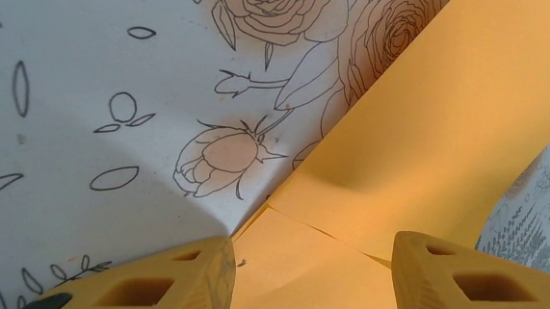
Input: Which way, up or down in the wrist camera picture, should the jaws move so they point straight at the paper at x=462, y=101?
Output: Up, in its own frame.
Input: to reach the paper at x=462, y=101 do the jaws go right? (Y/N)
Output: Y
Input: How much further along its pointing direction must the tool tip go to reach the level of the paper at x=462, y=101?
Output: 0.038m or so.
